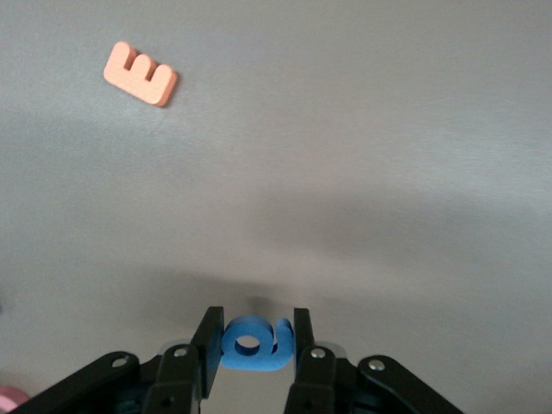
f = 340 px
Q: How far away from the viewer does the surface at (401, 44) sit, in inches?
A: 6.4 in.
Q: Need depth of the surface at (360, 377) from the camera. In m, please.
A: 0.108 m or so.
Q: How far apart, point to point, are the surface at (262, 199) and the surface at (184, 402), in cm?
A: About 10.8 cm apart.
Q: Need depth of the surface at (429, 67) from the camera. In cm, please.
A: Roughly 16.5 cm.
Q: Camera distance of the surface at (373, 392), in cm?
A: The camera is 10.2 cm from the surface at (373, 392).
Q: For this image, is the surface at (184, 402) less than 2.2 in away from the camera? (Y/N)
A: N
